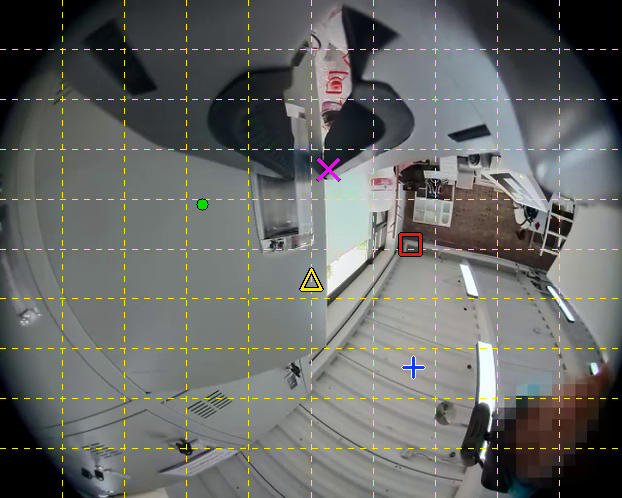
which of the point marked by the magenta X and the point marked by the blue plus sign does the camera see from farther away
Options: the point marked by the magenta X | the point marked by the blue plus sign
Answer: the point marked by the blue plus sign
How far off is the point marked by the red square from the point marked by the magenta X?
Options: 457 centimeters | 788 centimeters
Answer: 457 centimeters
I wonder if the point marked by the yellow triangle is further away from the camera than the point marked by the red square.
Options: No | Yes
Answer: No
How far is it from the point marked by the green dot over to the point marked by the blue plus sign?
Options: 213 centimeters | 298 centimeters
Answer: 213 centimeters
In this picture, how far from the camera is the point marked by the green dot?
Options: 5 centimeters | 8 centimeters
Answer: 8 centimeters
